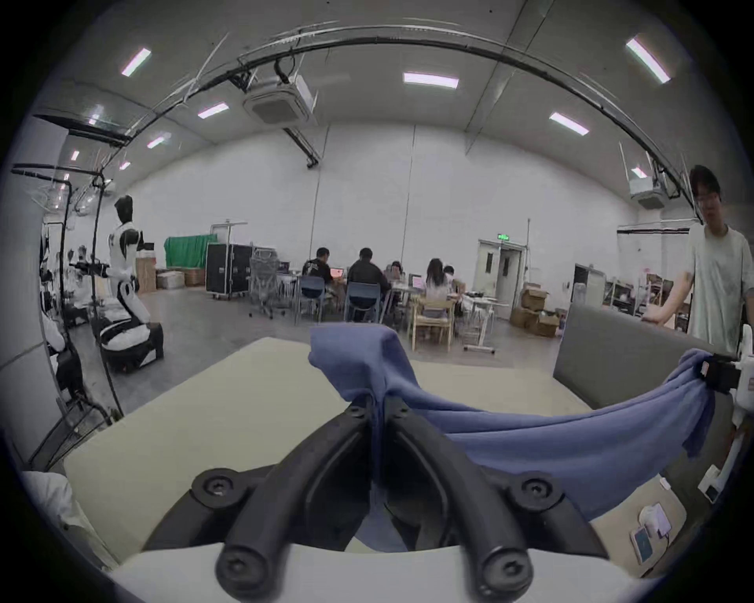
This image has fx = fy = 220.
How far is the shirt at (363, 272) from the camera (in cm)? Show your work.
Real span: about 55.1 cm
Edge pixels: (349, 269), (386, 279)
Apparent span = sqrt((386 - 349)^2 + (279 - 269)^2) = 38 px
Depth = focal length * real span / apparent span = 220 * 55.1 / 38 = 319.0 cm
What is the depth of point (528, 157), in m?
5.015
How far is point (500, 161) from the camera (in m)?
5.166
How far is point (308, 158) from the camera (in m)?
5.591
